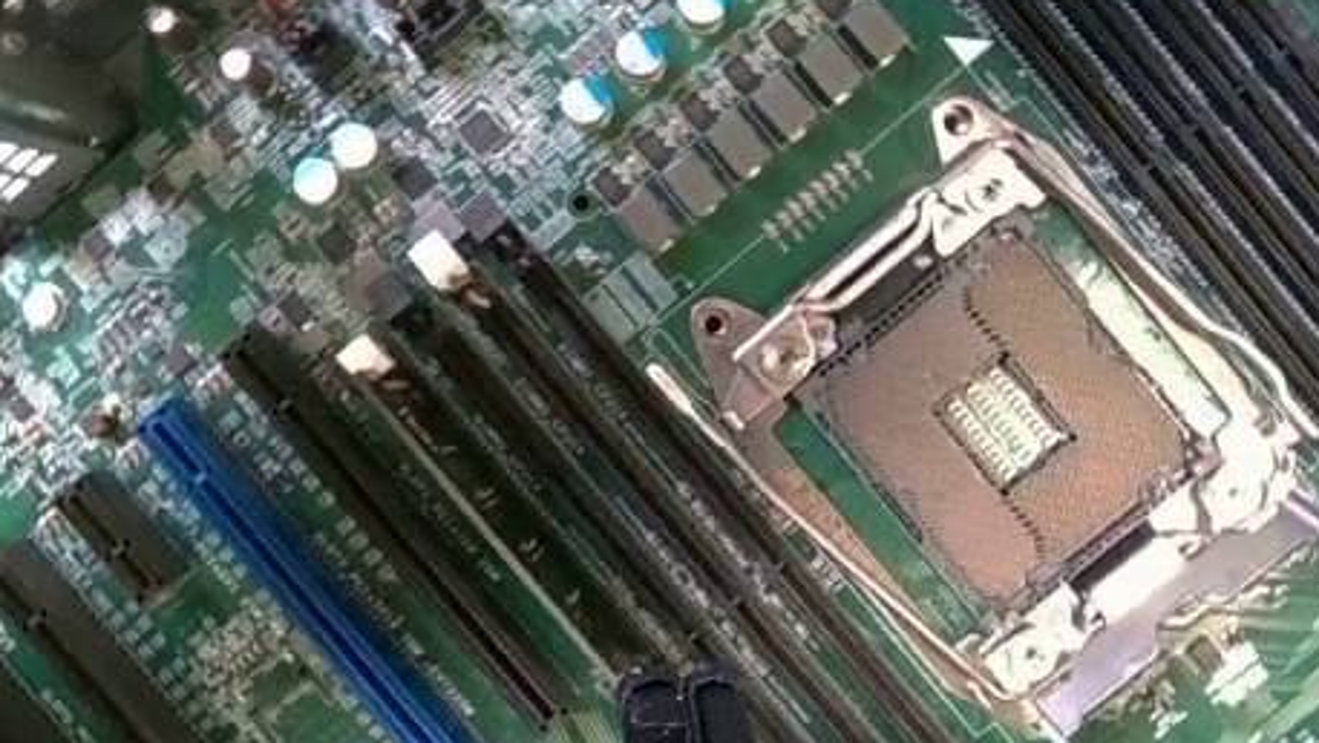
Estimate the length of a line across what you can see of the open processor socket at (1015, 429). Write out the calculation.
Actual span ~ 8.8 cm
Endpoints: (847, 253), (1193, 615)
Span in pixels = sqrt((1193 - 847)**2 + (615 - 253)**2) = 501 px
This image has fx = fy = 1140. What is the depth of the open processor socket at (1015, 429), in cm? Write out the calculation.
Distance from the camera = focal length * actual span / span in pixels = 1140 * 8.8 / 501 = 20.0 cm
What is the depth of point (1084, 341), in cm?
20.2
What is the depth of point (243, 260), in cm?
20.9
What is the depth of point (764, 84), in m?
0.197
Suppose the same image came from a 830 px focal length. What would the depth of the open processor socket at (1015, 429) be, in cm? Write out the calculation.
Distance from the camera = focal length * actual span / span in pixels = 830 * 8.8 / 501 = 14.6 cm
